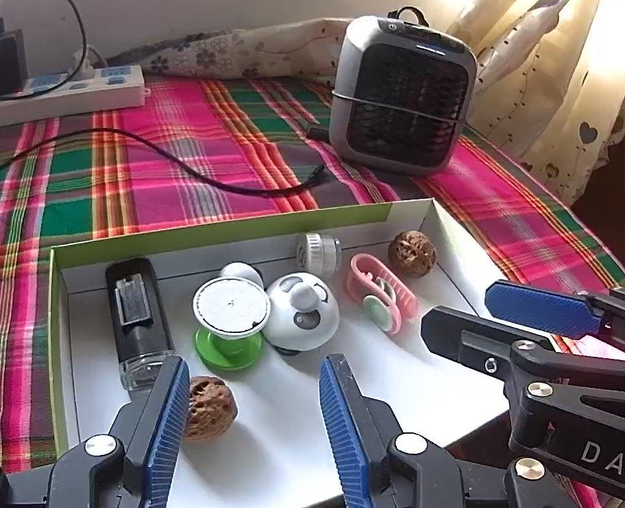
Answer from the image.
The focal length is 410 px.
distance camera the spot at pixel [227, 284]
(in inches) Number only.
7.2
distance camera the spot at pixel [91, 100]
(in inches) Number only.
13.7
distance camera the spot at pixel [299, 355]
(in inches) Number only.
7.8
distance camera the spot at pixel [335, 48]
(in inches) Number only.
18.7
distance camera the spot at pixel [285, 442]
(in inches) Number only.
6.4
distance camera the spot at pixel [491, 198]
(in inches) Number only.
14.9
